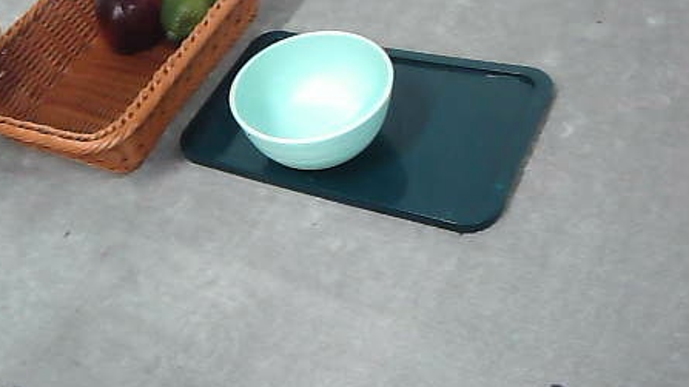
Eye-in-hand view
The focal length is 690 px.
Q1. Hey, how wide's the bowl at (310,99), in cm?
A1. About 11.8 centimeters.

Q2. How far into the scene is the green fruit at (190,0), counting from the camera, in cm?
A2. About 60.9 centimeters.

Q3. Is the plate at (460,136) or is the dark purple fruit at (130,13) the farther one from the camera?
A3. The dark purple fruit.

